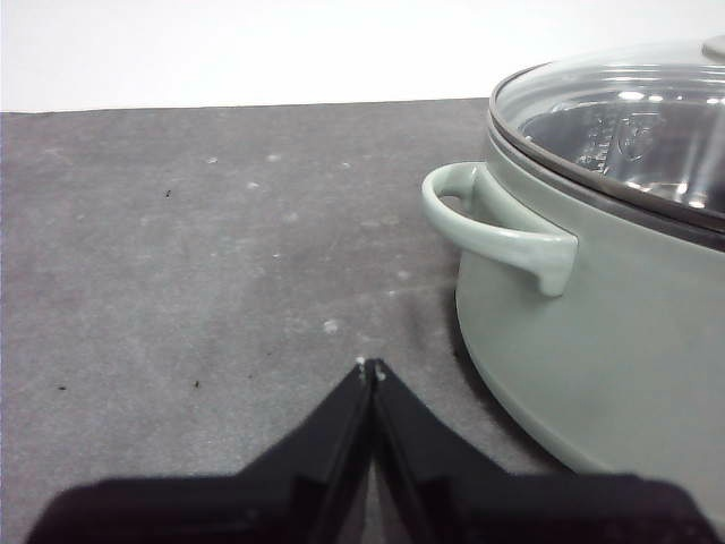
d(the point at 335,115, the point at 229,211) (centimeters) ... 29
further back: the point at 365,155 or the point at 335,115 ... point at 335,115
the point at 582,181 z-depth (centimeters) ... 17
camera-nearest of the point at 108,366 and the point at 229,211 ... point at 108,366
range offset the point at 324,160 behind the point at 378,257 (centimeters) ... 17
